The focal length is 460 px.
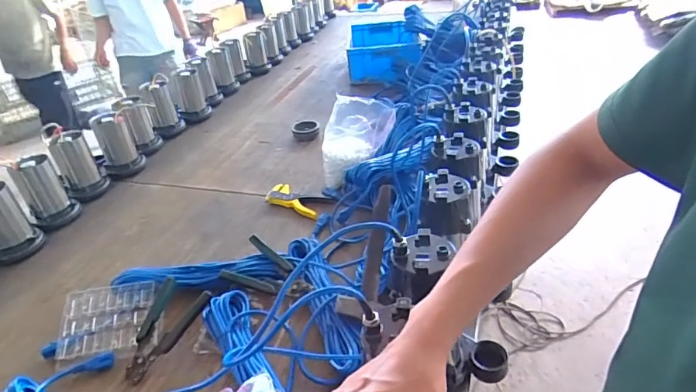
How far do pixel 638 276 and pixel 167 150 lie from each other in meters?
1.959

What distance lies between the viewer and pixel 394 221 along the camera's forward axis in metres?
0.956

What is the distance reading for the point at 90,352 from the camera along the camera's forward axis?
800mm

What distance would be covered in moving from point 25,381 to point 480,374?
0.722m

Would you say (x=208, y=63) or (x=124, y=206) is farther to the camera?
(x=208, y=63)

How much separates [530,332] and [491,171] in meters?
0.869

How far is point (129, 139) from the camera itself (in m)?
1.392

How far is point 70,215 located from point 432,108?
1.027m

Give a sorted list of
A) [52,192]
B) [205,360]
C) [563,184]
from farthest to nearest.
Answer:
[52,192]
[205,360]
[563,184]

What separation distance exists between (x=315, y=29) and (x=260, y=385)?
2391 mm

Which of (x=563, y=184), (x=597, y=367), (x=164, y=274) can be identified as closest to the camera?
(x=563, y=184)

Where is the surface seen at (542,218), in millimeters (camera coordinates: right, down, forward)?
(189, 21, 444)

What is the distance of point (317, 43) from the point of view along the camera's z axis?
8.009ft

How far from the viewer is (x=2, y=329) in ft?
3.016

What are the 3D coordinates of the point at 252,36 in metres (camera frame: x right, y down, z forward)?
(-0.407, -0.677, 1.940)

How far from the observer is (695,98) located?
32.5cm

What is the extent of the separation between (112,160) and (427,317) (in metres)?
1.281

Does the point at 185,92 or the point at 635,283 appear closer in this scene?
the point at 185,92

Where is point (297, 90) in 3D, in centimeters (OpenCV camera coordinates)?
(-21.0, -43.8, 188.9)

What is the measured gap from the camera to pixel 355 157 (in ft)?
3.874

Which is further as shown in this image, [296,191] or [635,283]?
[635,283]

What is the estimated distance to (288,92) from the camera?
74.24 inches

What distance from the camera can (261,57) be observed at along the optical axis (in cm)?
207.9
